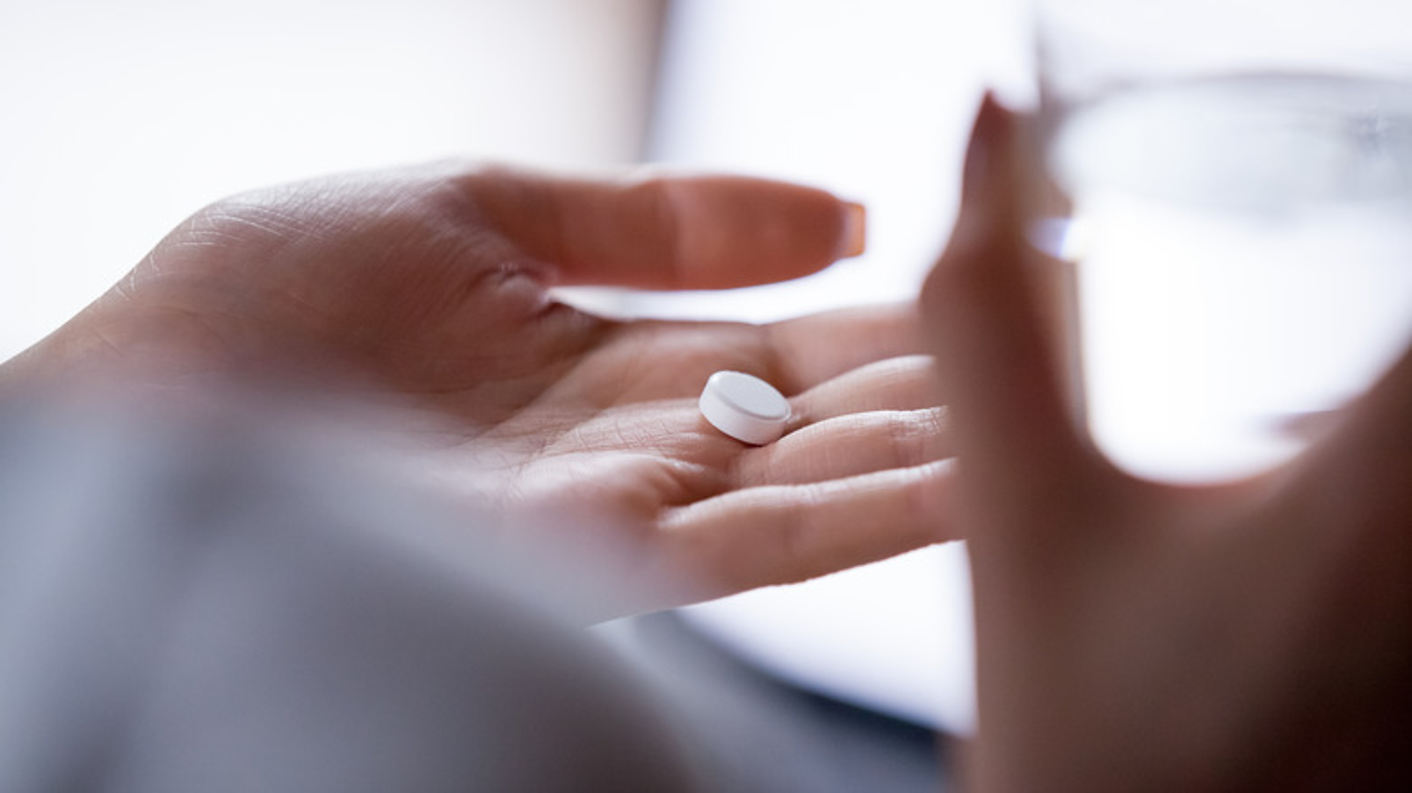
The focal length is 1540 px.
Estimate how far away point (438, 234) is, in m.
0.211
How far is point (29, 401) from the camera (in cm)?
19.0
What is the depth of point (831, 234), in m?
0.220
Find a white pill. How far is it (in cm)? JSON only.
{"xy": [744, 408], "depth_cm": 19.2}
